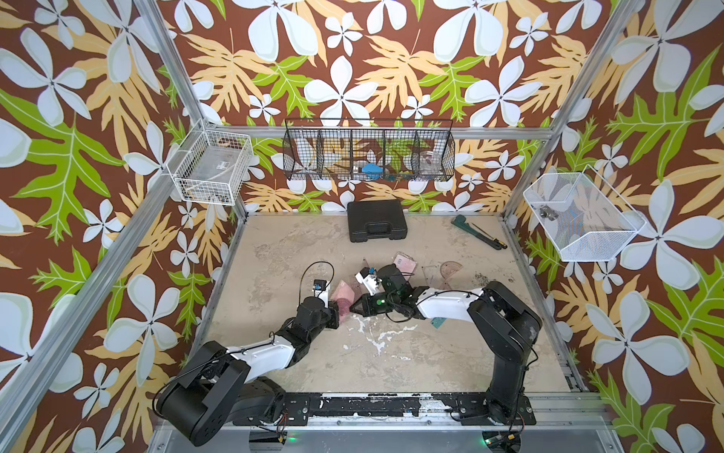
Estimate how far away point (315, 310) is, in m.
0.687
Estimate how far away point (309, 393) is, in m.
0.787
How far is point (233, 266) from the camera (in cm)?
106.3
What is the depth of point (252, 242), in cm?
114.2
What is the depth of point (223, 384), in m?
0.435
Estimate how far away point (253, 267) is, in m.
1.069
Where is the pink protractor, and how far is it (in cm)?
(447, 268), 105.3 cm
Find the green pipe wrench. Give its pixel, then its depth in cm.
(459, 220), 119.5 cm
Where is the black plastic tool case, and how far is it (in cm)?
(367, 219), 117.1 cm
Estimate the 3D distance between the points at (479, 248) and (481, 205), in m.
0.235
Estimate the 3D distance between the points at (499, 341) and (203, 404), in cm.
49.9
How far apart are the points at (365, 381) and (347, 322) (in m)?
0.183
